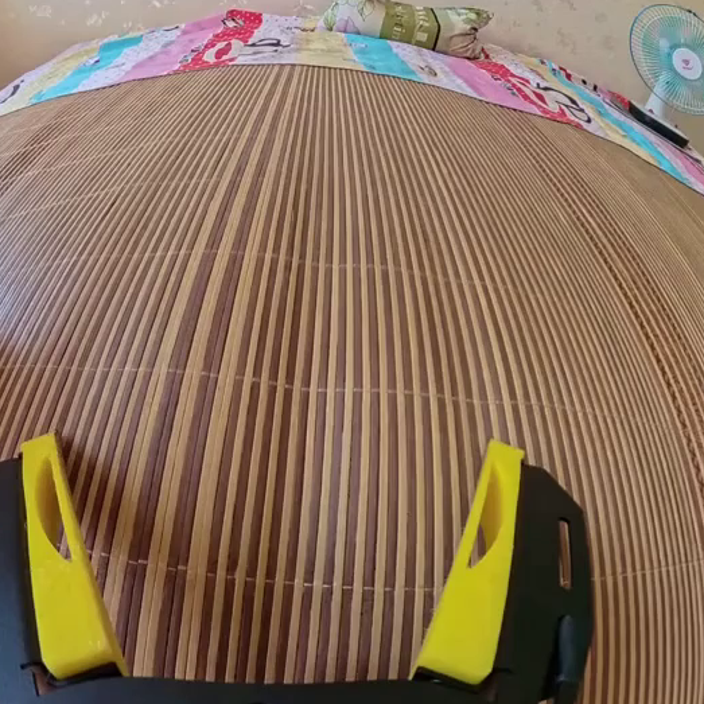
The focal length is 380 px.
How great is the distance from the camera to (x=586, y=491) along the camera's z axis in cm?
17.1

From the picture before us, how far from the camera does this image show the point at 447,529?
14.4cm

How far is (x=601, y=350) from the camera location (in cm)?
23.7

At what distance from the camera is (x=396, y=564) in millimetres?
131

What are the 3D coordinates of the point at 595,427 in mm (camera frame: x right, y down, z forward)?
(142, 36, 197)

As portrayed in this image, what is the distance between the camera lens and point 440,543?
0.141 m

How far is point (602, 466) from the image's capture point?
18.2 centimetres

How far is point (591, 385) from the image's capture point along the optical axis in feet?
0.704

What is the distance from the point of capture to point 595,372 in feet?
0.731

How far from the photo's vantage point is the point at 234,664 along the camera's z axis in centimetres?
9.1

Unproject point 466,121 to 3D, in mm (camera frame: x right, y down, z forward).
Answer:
(167, -320, 482)
